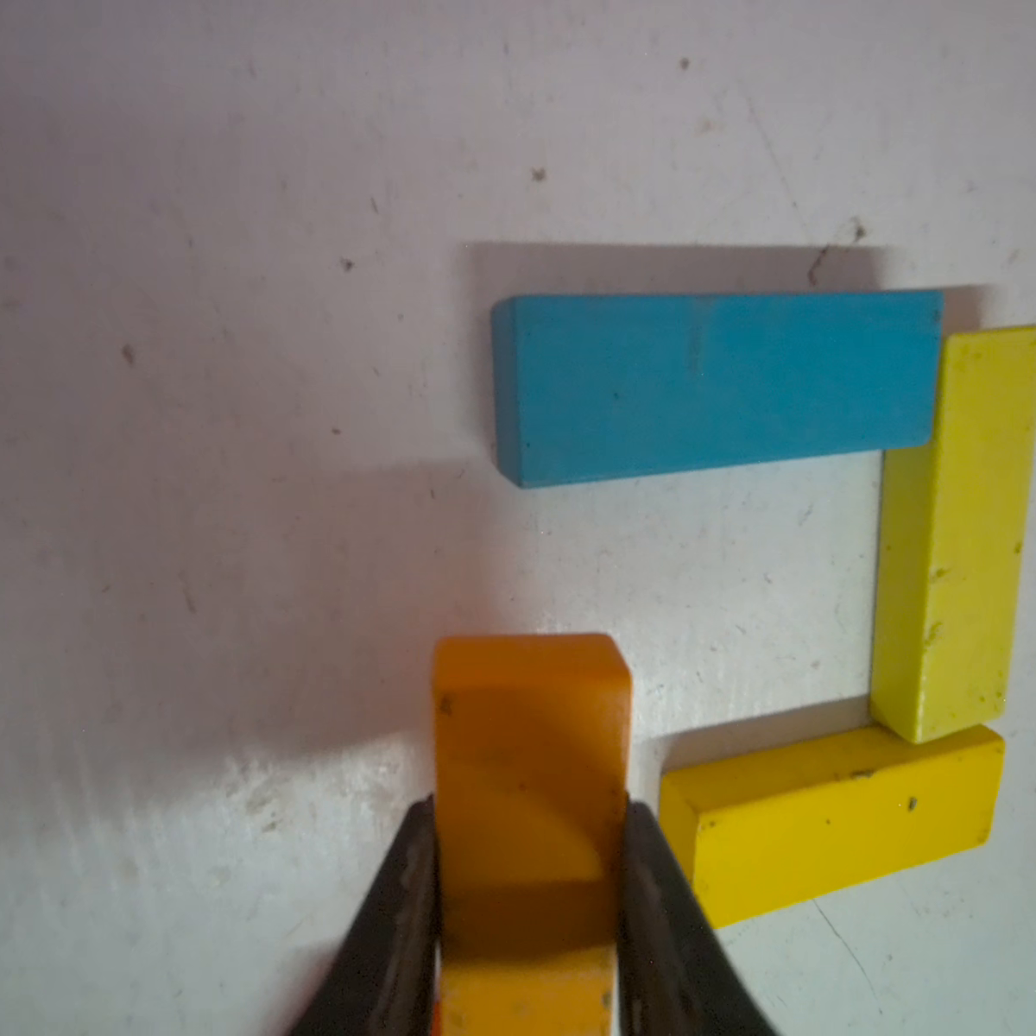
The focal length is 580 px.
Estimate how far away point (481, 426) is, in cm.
10.4
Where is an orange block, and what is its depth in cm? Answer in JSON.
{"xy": [531, 710], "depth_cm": 7.9}
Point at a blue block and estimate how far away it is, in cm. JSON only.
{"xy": [721, 386], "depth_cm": 10.0}
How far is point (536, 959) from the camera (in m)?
0.087
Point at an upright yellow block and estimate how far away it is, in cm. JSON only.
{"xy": [958, 537], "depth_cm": 12.5}
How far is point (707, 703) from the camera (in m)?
0.131
